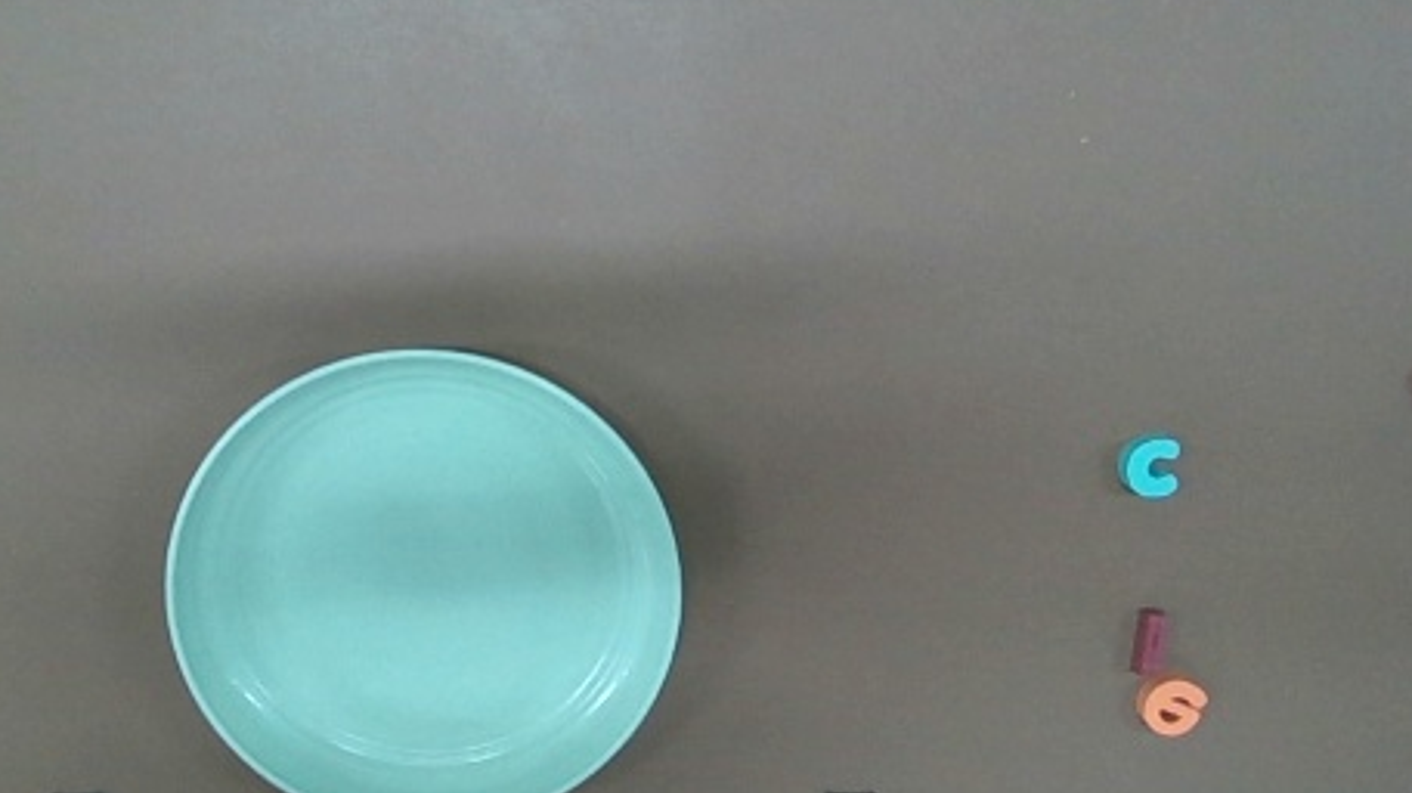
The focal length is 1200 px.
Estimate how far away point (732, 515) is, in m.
0.484
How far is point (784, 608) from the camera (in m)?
0.492
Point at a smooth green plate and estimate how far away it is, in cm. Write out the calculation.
Pixel: (422, 577)
Edge pixels: (168, 590), (679, 590)
Span in the image = 679 - 168 = 511 px
Actual span ≈ 19.6 cm
Distance from the camera = focal length · actual span / span in the image = 1200 · 19.6 / 511 = 46.0 cm
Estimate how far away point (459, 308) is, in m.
0.464
